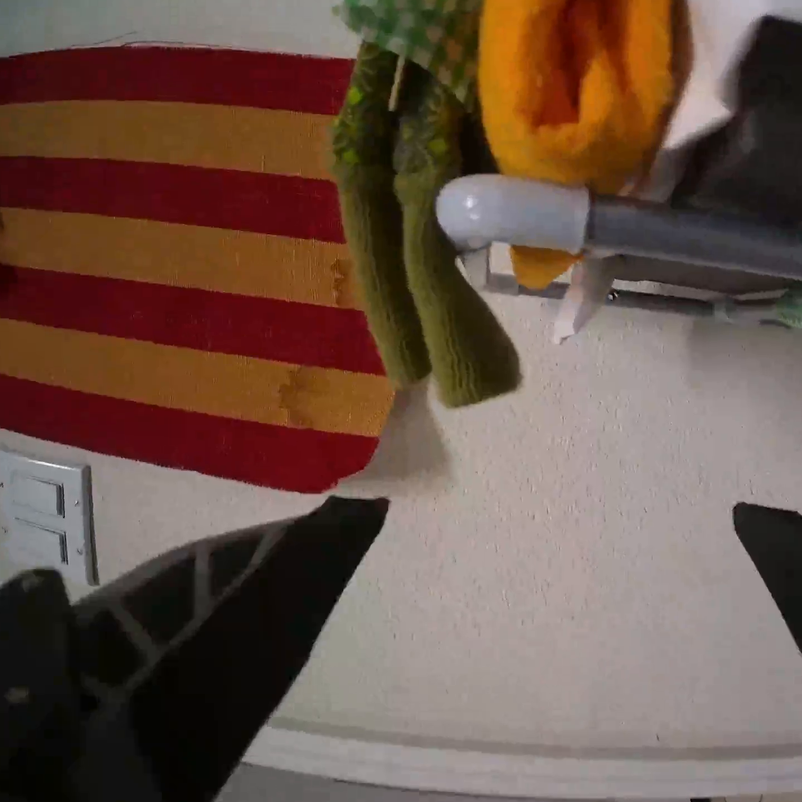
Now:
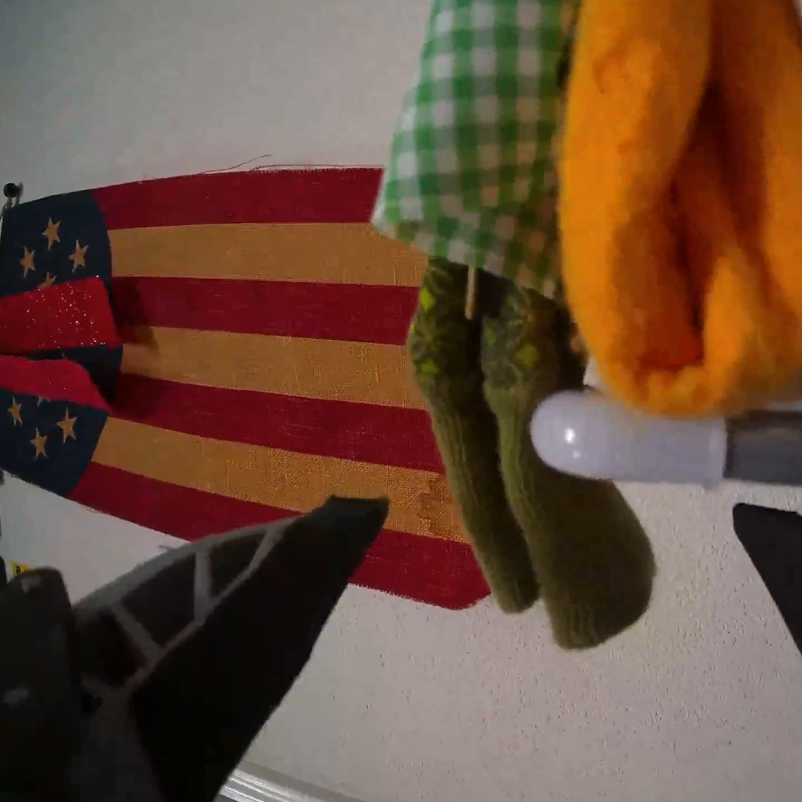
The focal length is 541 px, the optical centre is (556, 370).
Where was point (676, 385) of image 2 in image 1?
[558, 133]
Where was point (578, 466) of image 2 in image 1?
[474, 227]
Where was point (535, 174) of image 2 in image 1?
out of view
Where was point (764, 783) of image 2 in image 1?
[603, 655]
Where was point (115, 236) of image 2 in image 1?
out of view
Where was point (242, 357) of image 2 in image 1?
[93, 241]
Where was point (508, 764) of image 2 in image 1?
[365, 653]
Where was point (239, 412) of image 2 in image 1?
[88, 299]
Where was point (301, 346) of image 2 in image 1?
[158, 230]
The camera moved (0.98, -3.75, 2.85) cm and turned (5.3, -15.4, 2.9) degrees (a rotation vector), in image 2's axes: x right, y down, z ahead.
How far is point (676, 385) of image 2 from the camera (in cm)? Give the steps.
In image 1: (558, 133)
Lens distortion: small
Corrected for the turn = (558, 133) rotated by (-5.3, 15.4, -2.9) degrees = (693, 180)
Parallax in y = 180 - 385 = -205 px
Pixels from centre = 180 - 370 = -190 px
Depth = (focal length × move down - pixels from centre × move ahead) / parallax = (541 × (-3.75) - (-190) × 2.85) / (-205) = (-2028.75 - (-541.5)) / (-205) = -1487.25 / (-205) = 7.3 cm
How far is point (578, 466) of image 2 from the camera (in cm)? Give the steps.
In image 1: (474, 227)
Lens distortion: small
Corrected for the turn = (474, 227) rotated by (-5.3, 15.4, -2.9) degrees = (615, 281)
Parallax in y = 281 - 466 = -185 px
Pixels from centre = 281 - 370 = -89 px
Depth = (focal length × move down - pixels from centre × move ahead) / parallax = (541 × (-3.75) - (-89) × 2.85) / (-185) = (-2028.75 - (-253.65)) / (-185) = -1775.1 / (-185) = 9.6 cm
